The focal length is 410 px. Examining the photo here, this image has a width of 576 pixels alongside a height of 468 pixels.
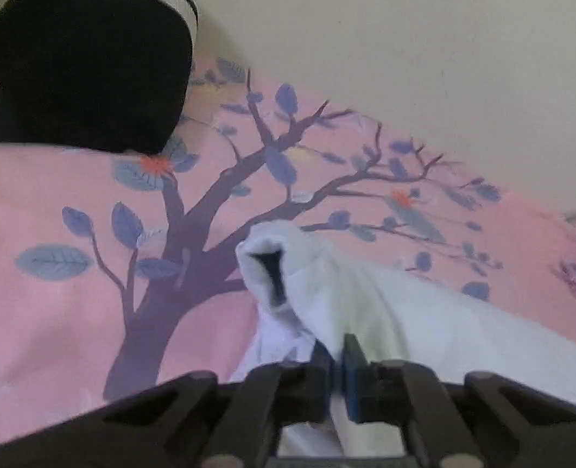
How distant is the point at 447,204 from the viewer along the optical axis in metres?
0.423

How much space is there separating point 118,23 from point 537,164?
513 millimetres

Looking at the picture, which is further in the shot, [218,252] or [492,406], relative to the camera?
[218,252]

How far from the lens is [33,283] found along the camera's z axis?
18.6cm

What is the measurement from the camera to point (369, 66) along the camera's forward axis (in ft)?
1.384

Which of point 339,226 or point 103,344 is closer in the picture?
point 103,344

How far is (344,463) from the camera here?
0.192ft

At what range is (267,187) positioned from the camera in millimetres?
317

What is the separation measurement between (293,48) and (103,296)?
1.122 feet

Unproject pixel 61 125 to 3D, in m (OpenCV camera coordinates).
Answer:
(-0.169, -0.079, 0.256)

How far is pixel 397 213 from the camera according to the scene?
1.191 ft

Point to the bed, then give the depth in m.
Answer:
[33, 214], 0.213 m

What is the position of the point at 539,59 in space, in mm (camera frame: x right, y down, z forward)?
(281, -208, 368)

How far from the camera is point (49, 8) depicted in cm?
25.8

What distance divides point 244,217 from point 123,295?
10.6cm

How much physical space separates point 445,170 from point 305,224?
264 millimetres

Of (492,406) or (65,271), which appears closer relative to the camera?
(492,406)

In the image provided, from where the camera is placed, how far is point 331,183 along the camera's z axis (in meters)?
0.357
